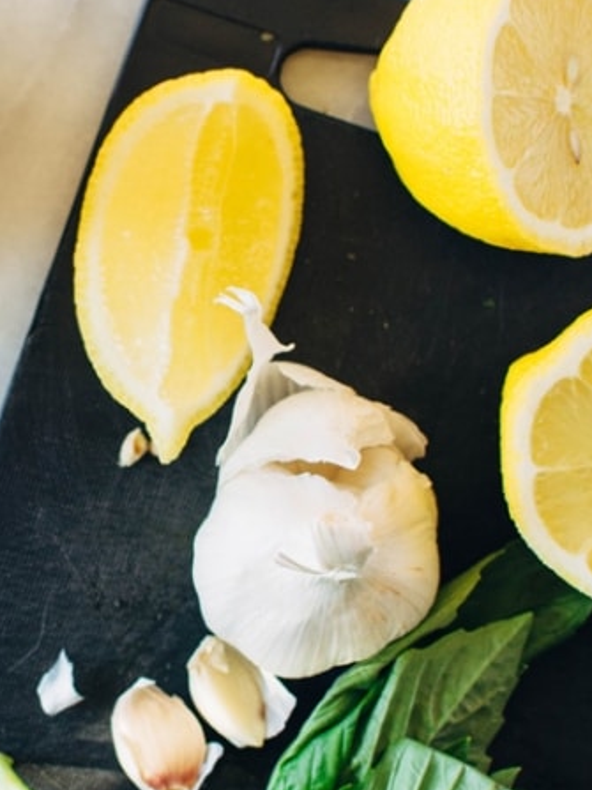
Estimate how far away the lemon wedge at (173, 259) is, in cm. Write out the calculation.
Edge pixels: (272, 85), (150, 452)
Real span ≈ 8.4 cm
Apparent span = sqrt((272 - 150)^2 + (452 - 85)^2) = 387 px
Focal length ≈ 2390 px
Distance from the camera = focal length * real span / apparent span = 2390 * 8.4 / 387 = 51.9 cm
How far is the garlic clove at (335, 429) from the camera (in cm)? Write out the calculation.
Edge pixels: (223, 464), (425, 448)
Real span ≈ 4.3 cm
Apparent span = sqrt((425 - 223)^2 + (464 - 448)^2) = 203 px
Distance from the camera = focal length * real span / apparent span = 2390 * 4.3 / 203 = 50.6 cm
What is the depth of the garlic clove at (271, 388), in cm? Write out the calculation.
Edge pixels: (224, 290), (223, 466)
Real span ≈ 3.8 cm
Apparent span = sqrt((224 - 223)^2 + (466 - 290)^2) = 176 px
Distance from the camera = focal length * real span / apparent span = 2390 * 3.8 / 176 = 51.6 cm
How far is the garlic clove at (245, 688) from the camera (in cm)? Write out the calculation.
Edge pixels: (187, 663), (283, 730)
Real span ≈ 2.6 cm
Apparent span = sqrt((283 - 187)^2 + (730 - 663)^2) = 117 px
Distance from the camera = focal length * real span / apparent span = 2390 * 2.6 / 117 = 53.1 cm
